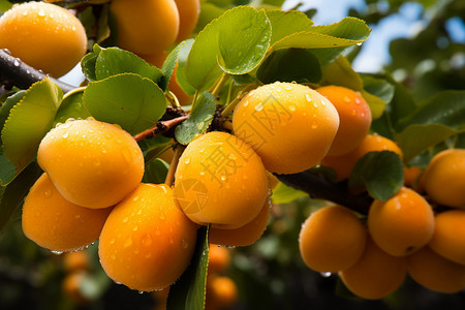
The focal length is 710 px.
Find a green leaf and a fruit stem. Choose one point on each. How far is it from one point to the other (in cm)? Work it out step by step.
Green leaf: at (228, 45), depth: about 33.8 cm
Fruit stem: at (174, 164), depth: about 34.4 cm
Difference across the image: about 6.3 cm
Depth difference = 34.4 - 33.8 = 0.6 cm
Total distance = sqrt(difference across the image^2 + depth difference^2) = sqrt(6.3^2 + 0.6^2) = 6.3 cm
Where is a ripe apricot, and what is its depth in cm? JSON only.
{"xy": [147, 240], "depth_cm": 30.8}
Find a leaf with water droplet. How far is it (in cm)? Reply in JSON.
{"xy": [197, 119], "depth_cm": 33.4}
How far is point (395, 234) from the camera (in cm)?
41.0
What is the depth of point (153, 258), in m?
0.308
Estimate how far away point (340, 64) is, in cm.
40.4
